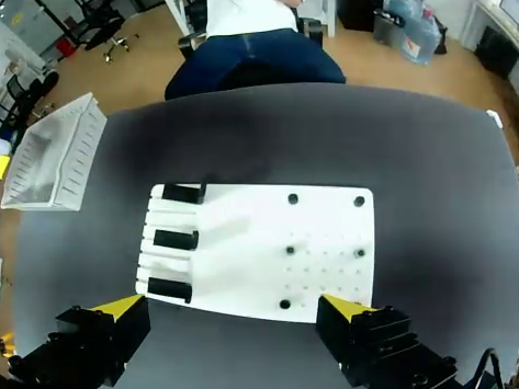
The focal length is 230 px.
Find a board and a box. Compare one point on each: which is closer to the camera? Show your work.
Board: at (254, 248), depth ~ 26.8 cm
Box: at (57, 155), depth ~ 45.0 cm
Compare the depths: 26.8 < 45.0
Closer: board
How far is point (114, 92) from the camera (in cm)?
170.7
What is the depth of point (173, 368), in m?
0.256
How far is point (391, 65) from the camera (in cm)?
112.3
